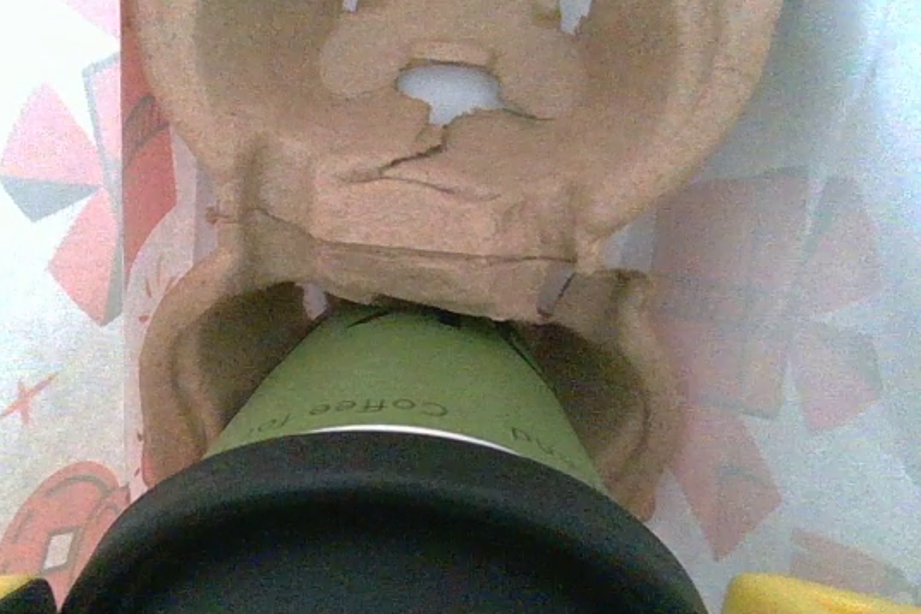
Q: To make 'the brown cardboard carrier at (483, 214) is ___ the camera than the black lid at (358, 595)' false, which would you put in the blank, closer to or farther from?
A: closer to
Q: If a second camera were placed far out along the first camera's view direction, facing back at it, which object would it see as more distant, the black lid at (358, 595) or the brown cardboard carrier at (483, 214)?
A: the black lid
